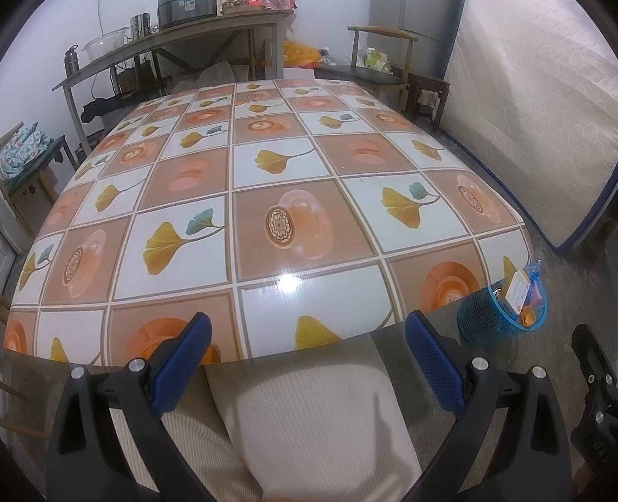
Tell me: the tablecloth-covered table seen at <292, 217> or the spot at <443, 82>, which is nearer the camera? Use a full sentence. Between the tablecloth-covered table seen at <292, 217> and the spot at <443, 82>, the one closer to the camera is the tablecloth-covered table seen at <292, 217>.
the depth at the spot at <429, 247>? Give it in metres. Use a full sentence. The depth of the spot at <429, 247> is 0.174m.
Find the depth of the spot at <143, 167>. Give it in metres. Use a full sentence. The scene depth at the spot at <143, 167> is 0.240m.
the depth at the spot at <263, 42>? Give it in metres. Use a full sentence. From the look of it, the spot at <263, 42> is 1.455m from the camera.
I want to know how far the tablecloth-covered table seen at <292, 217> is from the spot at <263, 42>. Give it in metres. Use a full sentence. distance from the tablecloth-covered table seen at <292, 217> to the spot at <263, 42> is roughly 2.181m
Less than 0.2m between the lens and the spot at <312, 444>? Yes
